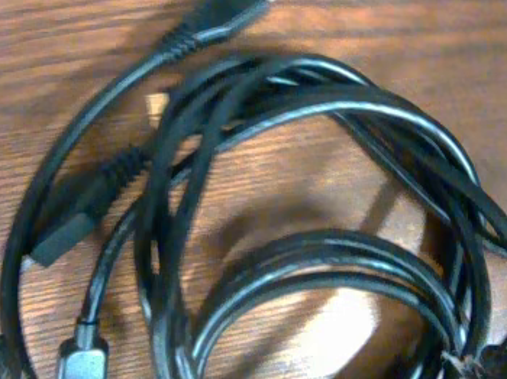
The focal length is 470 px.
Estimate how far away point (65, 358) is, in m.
0.144
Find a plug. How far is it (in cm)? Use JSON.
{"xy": [78, 368], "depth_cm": 14.5}
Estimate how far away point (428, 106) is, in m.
0.172
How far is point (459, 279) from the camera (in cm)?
16.6
